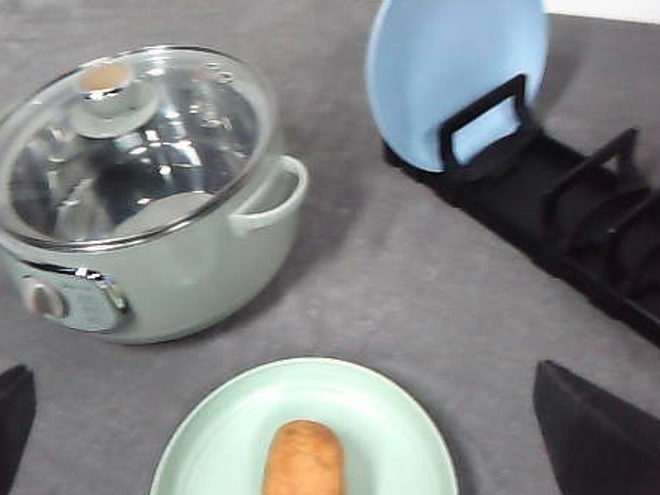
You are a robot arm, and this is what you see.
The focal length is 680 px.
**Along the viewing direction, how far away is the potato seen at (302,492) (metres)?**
0.421 m

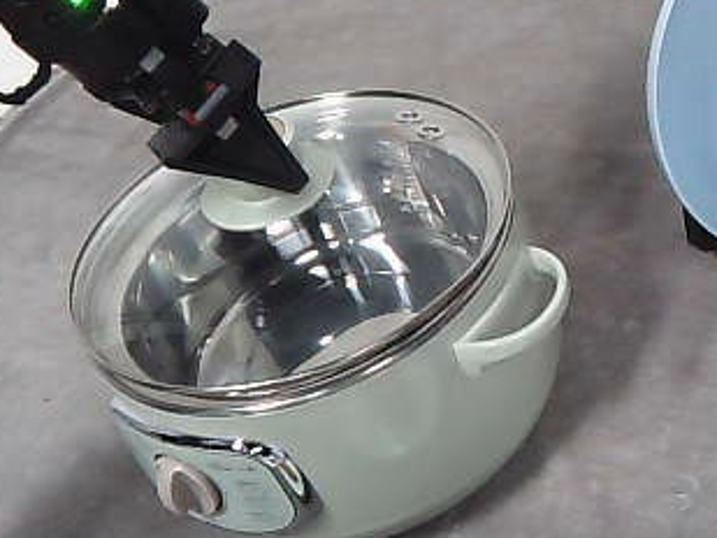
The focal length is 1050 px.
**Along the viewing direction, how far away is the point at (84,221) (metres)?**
0.902 m

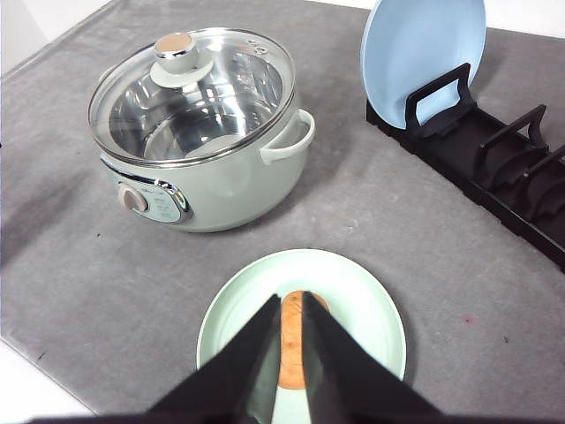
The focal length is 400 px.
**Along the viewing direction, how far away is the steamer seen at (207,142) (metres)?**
0.578 m

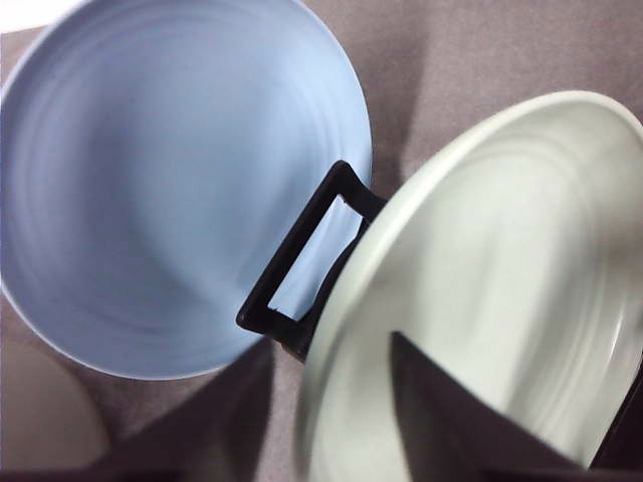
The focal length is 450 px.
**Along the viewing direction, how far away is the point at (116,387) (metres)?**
0.332 m

